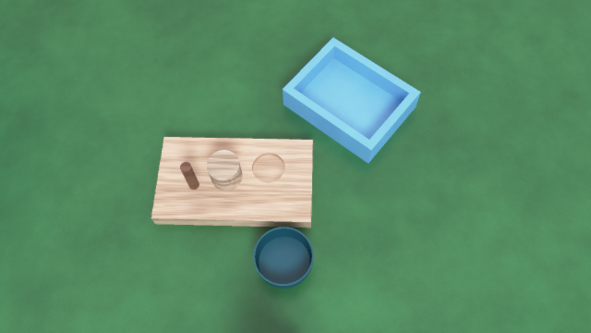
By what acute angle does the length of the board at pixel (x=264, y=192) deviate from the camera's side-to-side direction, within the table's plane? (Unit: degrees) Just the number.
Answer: 2
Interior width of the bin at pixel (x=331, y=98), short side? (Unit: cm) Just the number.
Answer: 6
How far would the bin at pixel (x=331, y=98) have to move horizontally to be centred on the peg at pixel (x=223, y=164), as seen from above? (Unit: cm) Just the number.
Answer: 13
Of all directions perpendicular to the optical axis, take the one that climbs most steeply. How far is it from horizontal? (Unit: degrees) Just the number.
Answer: 26
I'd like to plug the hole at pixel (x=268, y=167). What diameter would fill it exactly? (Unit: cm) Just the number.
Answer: 3
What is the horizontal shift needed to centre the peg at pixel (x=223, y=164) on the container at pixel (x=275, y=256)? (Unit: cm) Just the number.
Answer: 9
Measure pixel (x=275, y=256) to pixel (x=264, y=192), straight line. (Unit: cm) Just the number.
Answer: 5
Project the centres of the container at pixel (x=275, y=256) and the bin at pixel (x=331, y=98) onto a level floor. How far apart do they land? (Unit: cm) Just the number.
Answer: 16
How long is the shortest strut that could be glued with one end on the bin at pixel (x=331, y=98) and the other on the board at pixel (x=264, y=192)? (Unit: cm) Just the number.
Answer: 2
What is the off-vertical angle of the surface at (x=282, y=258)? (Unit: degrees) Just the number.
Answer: 90
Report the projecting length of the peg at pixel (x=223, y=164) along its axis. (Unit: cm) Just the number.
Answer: 2
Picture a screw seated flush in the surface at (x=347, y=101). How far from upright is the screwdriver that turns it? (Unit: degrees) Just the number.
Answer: 0
